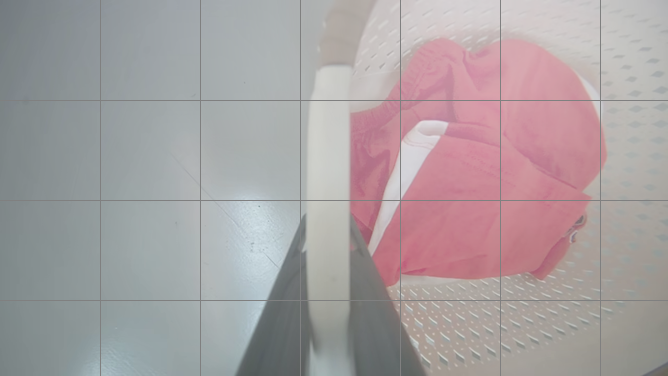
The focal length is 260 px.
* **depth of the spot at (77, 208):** 20.5 cm
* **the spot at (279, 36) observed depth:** 19.9 cm
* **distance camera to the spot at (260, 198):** 22.3 cm
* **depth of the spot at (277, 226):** 23.0 cm
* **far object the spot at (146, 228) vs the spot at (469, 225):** the spot at (146, 228)
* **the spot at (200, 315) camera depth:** 23.7 cm
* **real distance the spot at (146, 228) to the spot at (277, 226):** 11.0 cm
